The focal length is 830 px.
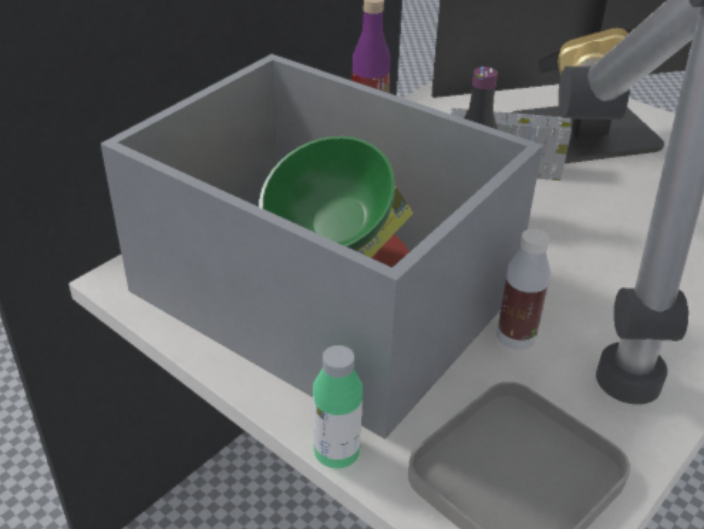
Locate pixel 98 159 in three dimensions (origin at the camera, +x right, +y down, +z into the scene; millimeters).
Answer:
(-405, -167, 1312)

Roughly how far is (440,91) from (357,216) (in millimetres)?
438

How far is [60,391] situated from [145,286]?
547mm

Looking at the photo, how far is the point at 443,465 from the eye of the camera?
2.817ft

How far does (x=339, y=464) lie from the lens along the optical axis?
85.2 centimetres

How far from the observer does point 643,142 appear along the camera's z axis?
4.488 ft

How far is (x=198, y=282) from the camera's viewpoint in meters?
0.952

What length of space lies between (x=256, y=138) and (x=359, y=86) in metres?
0.177

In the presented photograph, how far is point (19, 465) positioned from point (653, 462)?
1529 millimetres

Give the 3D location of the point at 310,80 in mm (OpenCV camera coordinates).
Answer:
(-54, -242, 1085)

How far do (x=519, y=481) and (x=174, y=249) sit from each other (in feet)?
1.487

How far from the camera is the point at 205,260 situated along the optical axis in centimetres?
92.1

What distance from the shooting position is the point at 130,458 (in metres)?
1.707

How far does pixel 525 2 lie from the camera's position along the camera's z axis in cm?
122.7

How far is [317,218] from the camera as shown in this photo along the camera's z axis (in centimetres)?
93.7

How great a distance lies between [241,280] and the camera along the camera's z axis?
89.9cm

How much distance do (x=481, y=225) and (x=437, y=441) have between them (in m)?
0.232

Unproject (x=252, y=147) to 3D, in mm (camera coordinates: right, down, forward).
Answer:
(-138, -163, 1144)
